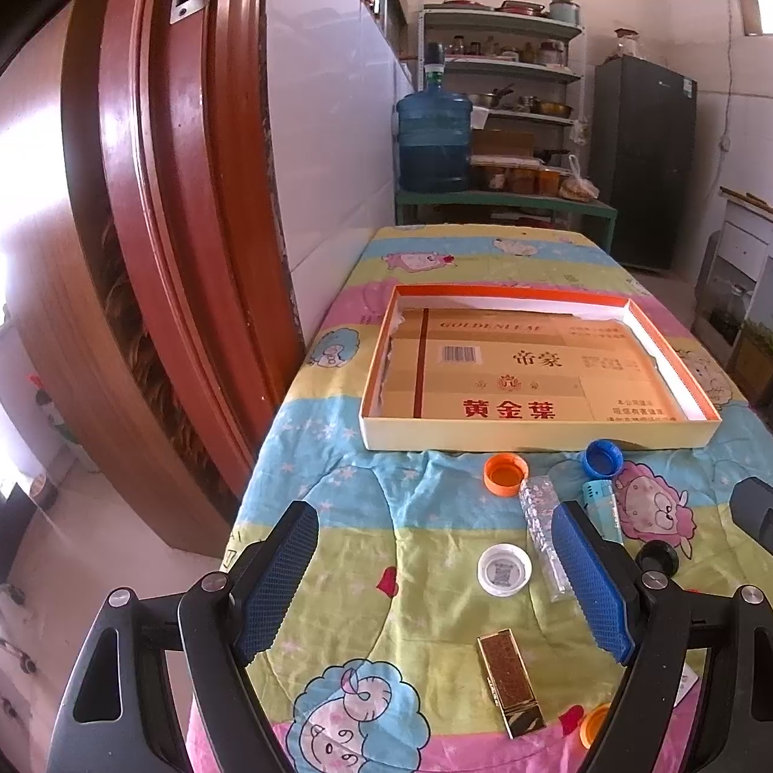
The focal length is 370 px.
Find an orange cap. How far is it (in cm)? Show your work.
Location: (505, 471)
Endpoints: (484, 475), (528, 475)
Size in the image = 528 - 484 = 44 px
Physical size: about 3.2 cm
Distance = focal length * physical size / size in the image = 370 * 3.2 / 44 = 26.9 cm
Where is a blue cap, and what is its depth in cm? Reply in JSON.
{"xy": [600, 460], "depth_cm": 25.5}
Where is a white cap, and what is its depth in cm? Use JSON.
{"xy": [505, 567], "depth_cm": 20.2}
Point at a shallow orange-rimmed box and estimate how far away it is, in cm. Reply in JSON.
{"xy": [386, 433], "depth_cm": 25.6}
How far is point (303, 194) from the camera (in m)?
0.357
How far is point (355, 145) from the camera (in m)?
0.555
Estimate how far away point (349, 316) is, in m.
0.427
